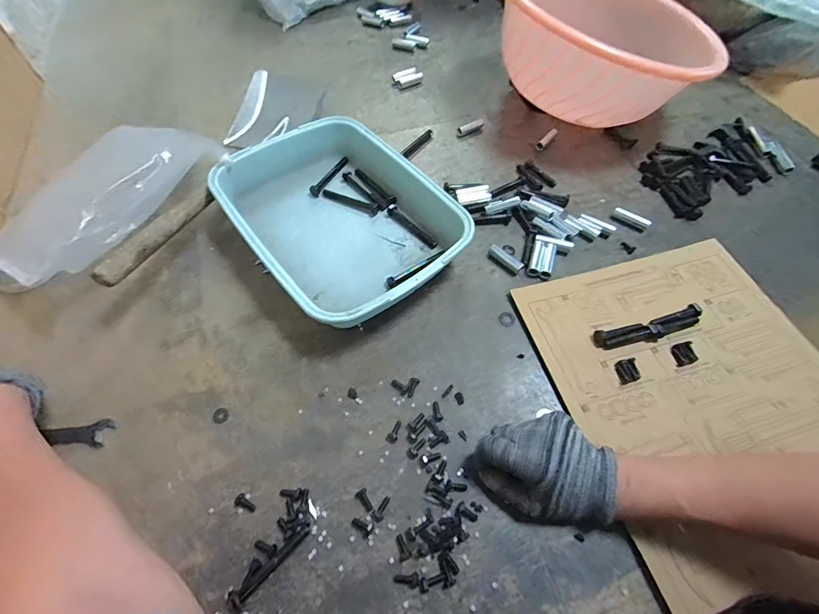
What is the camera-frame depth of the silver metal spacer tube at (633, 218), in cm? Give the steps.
Edge pixels: (612, 211), (649, 227)
Physical span parallel to the image plane ≈ 5.7 cm
Span in pixels = sqrt((649 - 612)^2 + (227 - 211)^2) = 40 px
Focal length ≈ 370 px
Distance = focal length * physical span / span in pixels = 370 * 5.7 / 40 = 52.7 cm
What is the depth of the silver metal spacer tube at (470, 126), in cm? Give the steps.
Edge pixels: (457, 132), (484, 122)
Physical span parallel to the image plane ≈ 5.0 cm
Span in pixels = sqrt((484 - 457)^2 + (132 - 122)^2) = 29 px
Distance = focal length * physical span / span in pixels = 370 * 5.0 / 29 = 63.8 cm
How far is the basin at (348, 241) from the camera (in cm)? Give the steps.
Edge pixels: (272, 139), (410, 296)
Physical span parallel to the image plane ≈ 27.8 cm
Span in pixels = sqrt((410 - 272)^2 + (296 - 139)^2) = 209 px
Distance = focal length * physical span / span in pixels = 370 * 27.8 / 209 = 49.2 cm
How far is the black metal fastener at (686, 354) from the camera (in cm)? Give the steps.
Edge pixels: (678, 343), (688, 365)
Physical span parallel to the image plane ≈ 2.8 cm
Span in pixels = sqrt((688 - 678)^2 + (365 - 343)^2) = 24 px
Distance = focal length * physical span / span in pixels = 370 * 2.8 / 24 = 43.2 cm
